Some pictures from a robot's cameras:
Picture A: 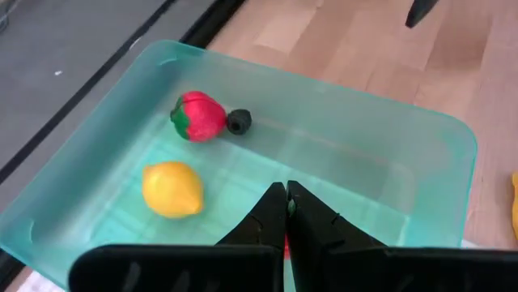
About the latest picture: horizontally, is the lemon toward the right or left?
Left
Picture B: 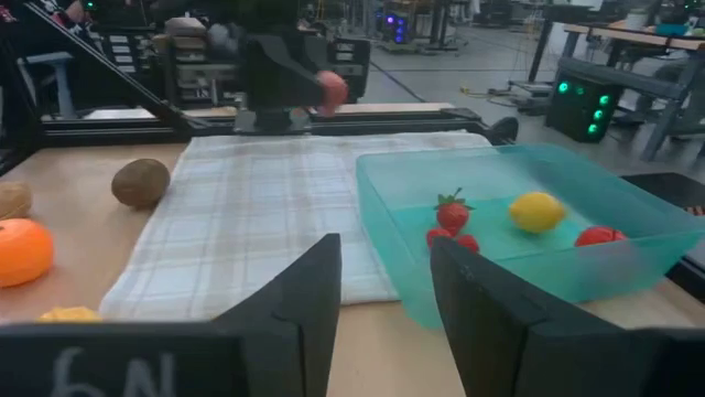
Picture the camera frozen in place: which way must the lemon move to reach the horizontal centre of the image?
Left
